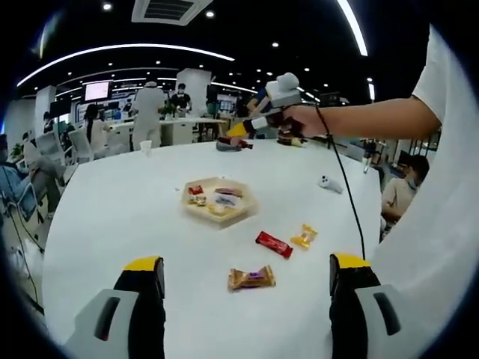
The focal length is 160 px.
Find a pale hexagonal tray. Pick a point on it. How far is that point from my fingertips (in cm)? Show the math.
Where the fingertips would meet: at (240, 244), depth ≈ 12.4 cm
Pale hexagonal tray: at (247, 206), depth ≈ 42.7 cm
Ahead = object depth − fingertip depth = 42.7 − 12.4 = 30.3 cm
Right of the fingertips ≈ 1.2 cm
Down from the fingertips ≈ 1.0 cm
Straight-line distance = √(ahead² + right² + down²) = √(30.3² + 1.2² + 1.0²) = 30.3 cm
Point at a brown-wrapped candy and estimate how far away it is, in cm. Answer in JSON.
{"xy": [240, 280], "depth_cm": 22.7}
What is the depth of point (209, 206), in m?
0.381
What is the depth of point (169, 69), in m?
4.163
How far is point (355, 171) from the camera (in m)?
1.048
